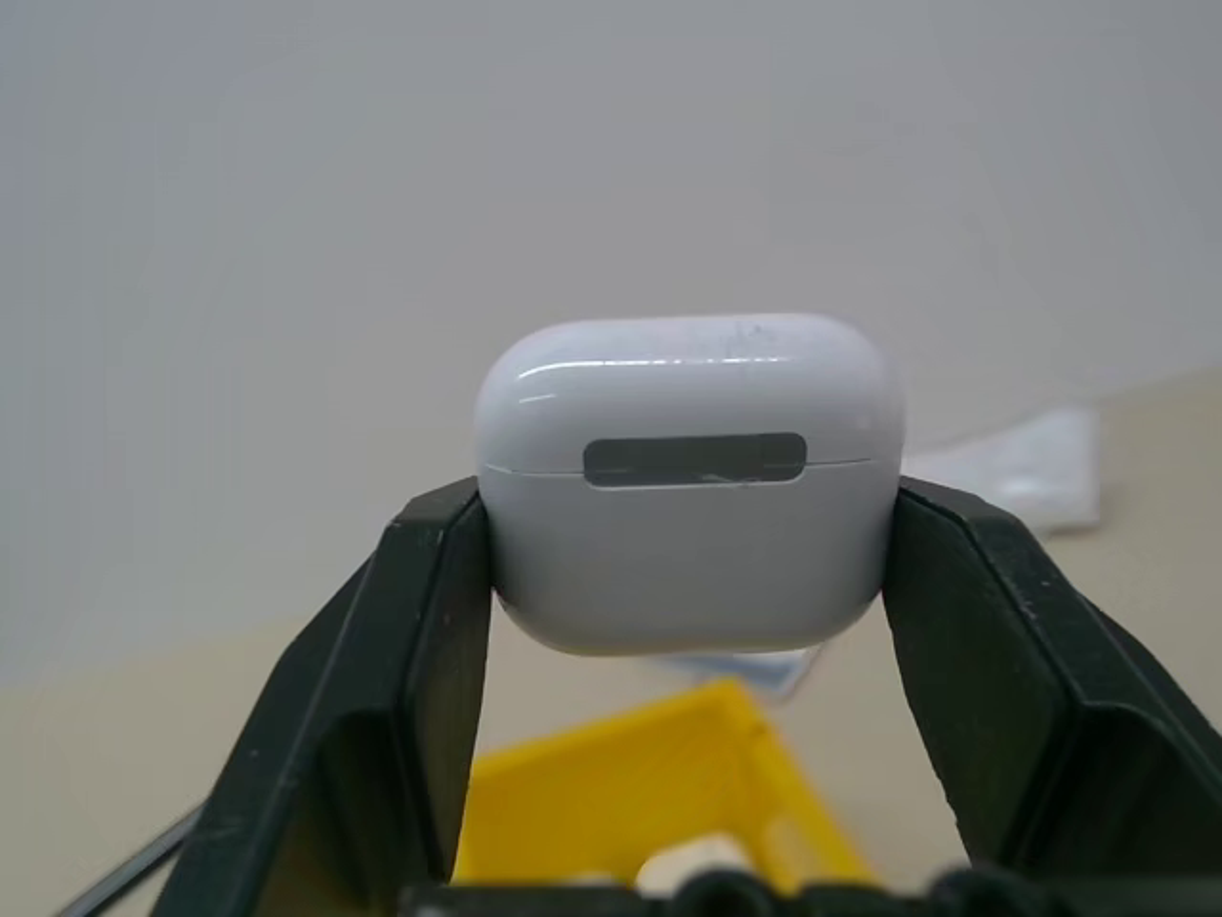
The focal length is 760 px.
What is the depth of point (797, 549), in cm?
8.7
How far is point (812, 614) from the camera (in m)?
0.09
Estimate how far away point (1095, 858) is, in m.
0.06
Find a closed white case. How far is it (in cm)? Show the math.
Position in the image: (686, 478)
Endpoints: (481, 492), (896, 477)
Size in the image = sqrt((896 - 481)**2 + (492 - 477)**2) = 415 px
Real size ~ 4.7 cm
Distance = focal length * real size / size in the image = 760 * 4.7 / 415 = 8.6 cm
